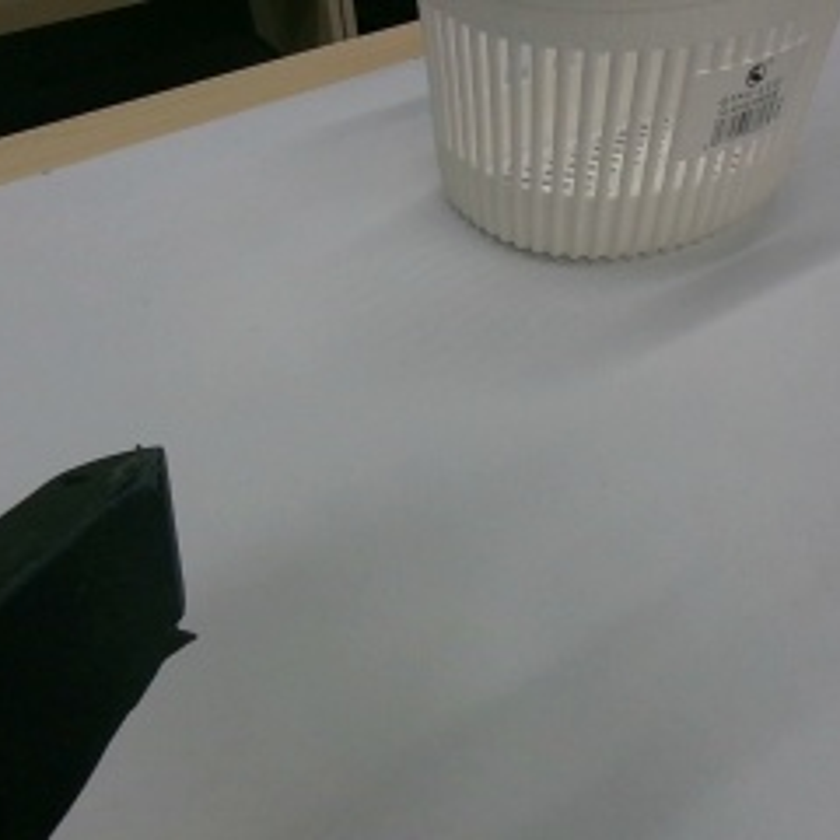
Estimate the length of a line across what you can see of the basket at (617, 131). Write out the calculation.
True span ≈ 13.1 cm
Edge pixels: (435, 129), (796, 129)
Apparent span = 796 - 435 = 361 px
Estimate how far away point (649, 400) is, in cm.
24.6
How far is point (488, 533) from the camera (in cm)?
21.4
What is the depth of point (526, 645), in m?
0.191
